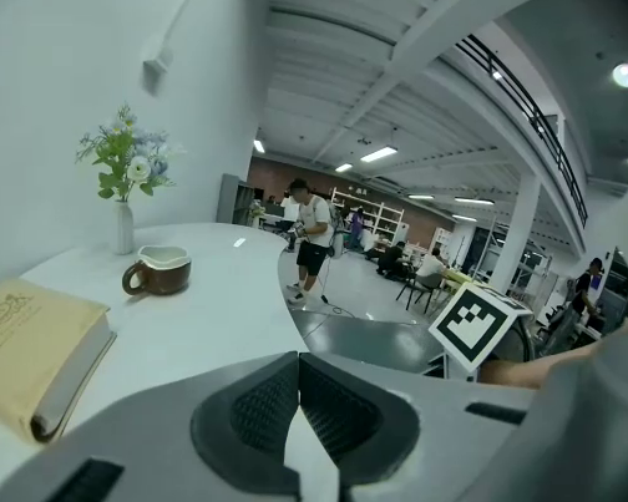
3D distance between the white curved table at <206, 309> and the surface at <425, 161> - 449 cm
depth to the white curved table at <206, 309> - 27 cm
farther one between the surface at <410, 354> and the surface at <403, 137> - the surface at <403, 137>
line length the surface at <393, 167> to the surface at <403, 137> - 146 cm
